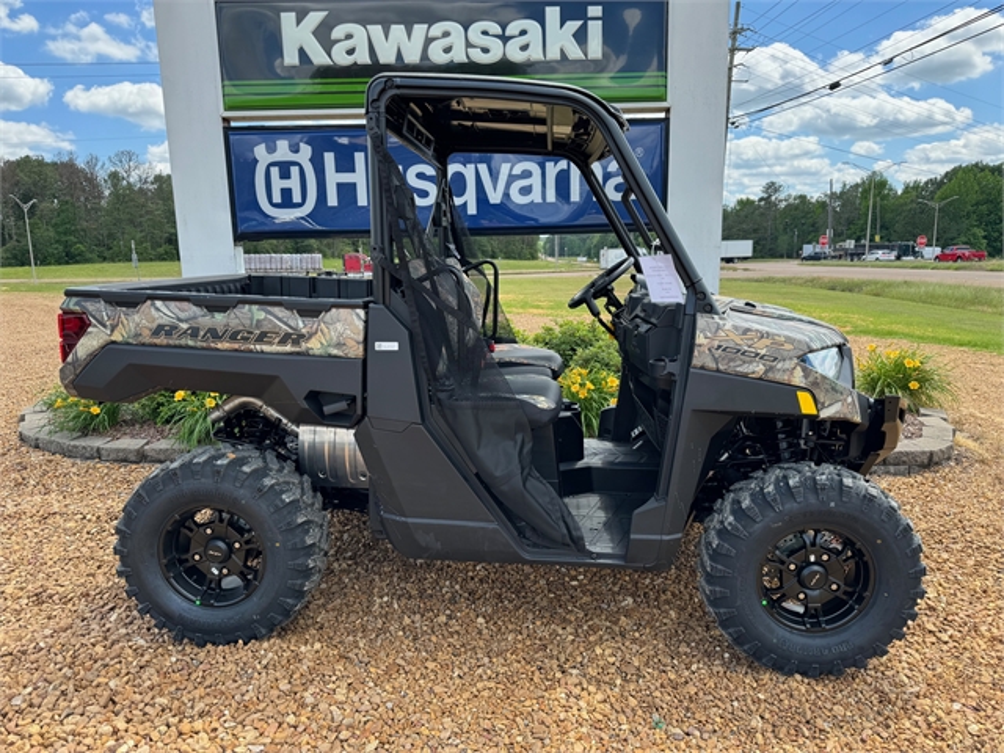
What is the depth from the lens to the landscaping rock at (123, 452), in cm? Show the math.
Edge pixels: (99, 449), (144, 451)
Actual size across the view ~ 31.6 cm
Size in pixels = sqrt((144 - 99)**2 + (451 - 449)**2) = 45 px
Focal length ~ 670 px
Distance from the camera = focal length * actual size / size in pixels = 670 * 31.6 / 45 = 470.5 cm
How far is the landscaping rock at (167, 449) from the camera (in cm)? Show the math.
Edge pixels: (143, 460), (185, 448)
Actual size across the view ~ 30.2 cm
Size in pixels = sqrt((185 - 143)**2 + (460 - 448)**2) = 44 px
Distance from the camera = focal length * actual size / size in pixels = 670 * 30.2 / 44 = 459.9 cm
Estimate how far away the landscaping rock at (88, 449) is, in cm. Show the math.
Edge pixels: (65, 441), (106, 441)
Actual size across the view ~ 28.8 cm
Size in pixels = 106 - 65 = 41 px
Distance from the camera = focal length * actual size / size in pixels = 670 * 28.8 / 41 = 470.6 cm
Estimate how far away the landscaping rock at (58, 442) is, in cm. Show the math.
Edge pixels: (35, 445), (79, 455)
Actual size across the view ~ 32.5 cm
Size in pixels = sqrt((79 - 35)**2 + (455 - 445)**2) = 45 px
Distance from the camera = focal length * actual size / size in pixels = 670 * 32.5 / 45 = 483.9 cm
